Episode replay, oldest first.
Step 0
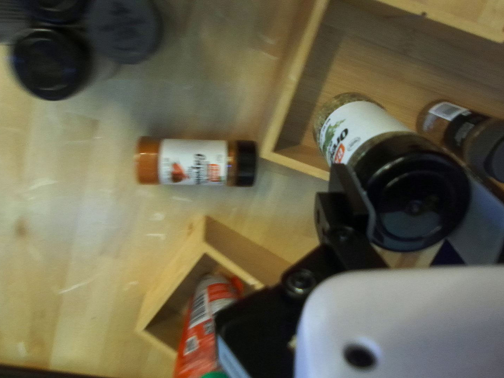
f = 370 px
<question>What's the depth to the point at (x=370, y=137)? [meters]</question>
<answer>It's 0.162m away.</answer>
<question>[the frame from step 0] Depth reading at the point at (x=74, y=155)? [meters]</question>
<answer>0.358m or so.</answer>
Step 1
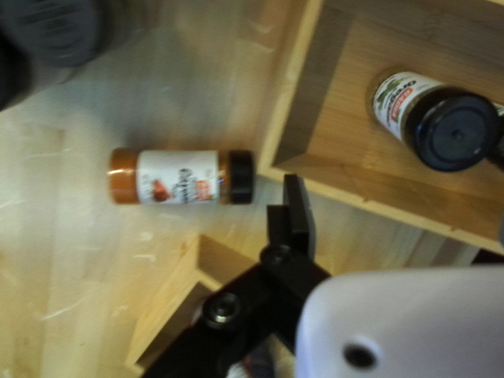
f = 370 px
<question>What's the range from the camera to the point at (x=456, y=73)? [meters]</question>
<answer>About 0.288m from the camera.</answer>
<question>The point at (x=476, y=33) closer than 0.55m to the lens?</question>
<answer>Yep.</answer>
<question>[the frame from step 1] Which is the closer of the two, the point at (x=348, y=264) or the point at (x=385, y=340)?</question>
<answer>I'd say the point at (x=385, y=340).</answer>
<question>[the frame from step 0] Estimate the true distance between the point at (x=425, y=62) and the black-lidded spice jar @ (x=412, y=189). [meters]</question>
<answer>0.260m</answer>
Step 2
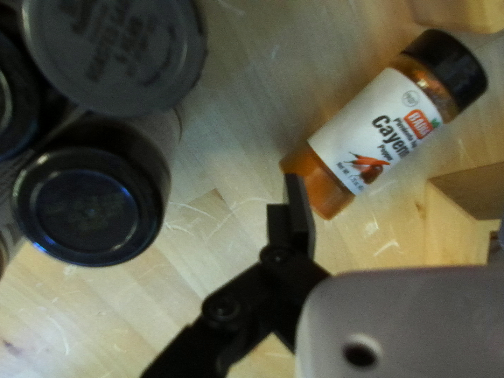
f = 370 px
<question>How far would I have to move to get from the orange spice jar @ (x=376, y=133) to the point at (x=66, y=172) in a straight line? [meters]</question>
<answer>Somewhere around 0.141m.</answer>
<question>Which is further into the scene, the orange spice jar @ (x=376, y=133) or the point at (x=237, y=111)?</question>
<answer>It's the point at (x=237, y=111).</answer>
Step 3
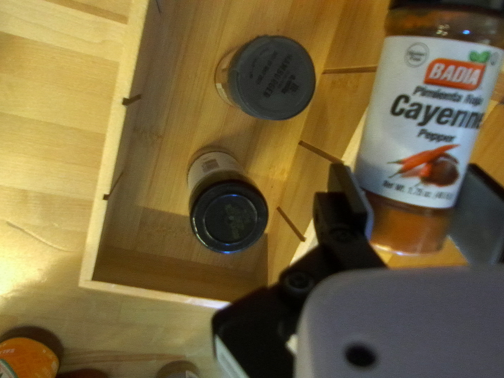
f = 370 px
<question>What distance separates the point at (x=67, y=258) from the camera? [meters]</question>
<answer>Roughly 0.312m from the viewpoint.</answer>
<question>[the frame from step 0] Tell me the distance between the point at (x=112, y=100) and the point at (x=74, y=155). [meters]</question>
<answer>They're about 0.067m apart.</answer>
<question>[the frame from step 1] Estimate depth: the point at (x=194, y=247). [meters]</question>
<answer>It's about 0.336m away.</answer>
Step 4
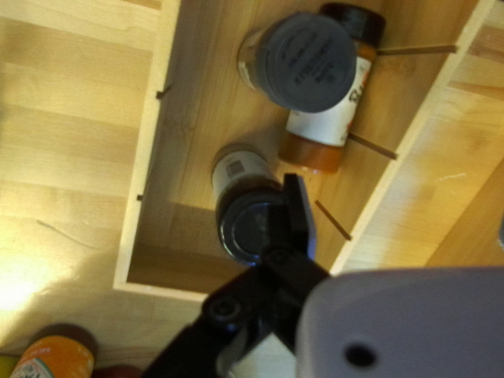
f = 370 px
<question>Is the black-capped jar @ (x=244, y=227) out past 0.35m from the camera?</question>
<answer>Nope.</answer>
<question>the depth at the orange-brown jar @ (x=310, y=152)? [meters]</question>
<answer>It's roughly 0.245m from the lens.</answer>
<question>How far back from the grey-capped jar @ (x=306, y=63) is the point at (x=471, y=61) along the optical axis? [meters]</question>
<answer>About 0.139m further away.</answer>
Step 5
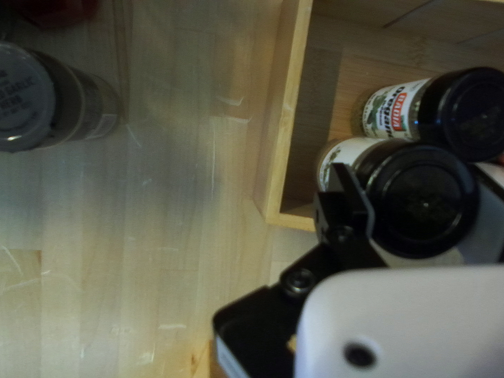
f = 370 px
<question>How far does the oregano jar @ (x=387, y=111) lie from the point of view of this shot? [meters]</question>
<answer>Roughly 0.219m from the viewpoint.</answer>
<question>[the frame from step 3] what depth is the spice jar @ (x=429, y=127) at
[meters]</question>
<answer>About 0.128m.</answer>
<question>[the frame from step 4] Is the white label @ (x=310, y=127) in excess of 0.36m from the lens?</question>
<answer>Nope.</answer>
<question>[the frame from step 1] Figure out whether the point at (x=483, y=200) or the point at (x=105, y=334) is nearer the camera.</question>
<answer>It's the point at (x=483, y=200).</answer>
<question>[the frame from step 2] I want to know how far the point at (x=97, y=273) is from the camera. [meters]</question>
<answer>It's about 0.253m away.</answer>
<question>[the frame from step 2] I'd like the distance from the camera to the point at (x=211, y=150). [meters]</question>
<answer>Estimated at 0.223m.</answer>
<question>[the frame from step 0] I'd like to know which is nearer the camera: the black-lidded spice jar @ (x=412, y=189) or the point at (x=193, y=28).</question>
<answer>Closer: the black-lidded spice jar @ (x=412, y=189)</answer>
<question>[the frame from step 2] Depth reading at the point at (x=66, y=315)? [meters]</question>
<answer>Depth: 0.266m.</answer>
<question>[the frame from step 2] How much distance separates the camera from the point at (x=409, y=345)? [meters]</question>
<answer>Roughly 0.071m.</answer>
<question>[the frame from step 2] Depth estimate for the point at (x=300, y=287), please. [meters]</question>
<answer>0.102m or so.</answer>
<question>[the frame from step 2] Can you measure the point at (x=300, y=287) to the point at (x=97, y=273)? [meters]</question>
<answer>About 0.194m.</answer>
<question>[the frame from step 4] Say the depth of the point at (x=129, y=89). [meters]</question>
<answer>The point at (x=129, y=89) sits about 0.265m away.</answer>
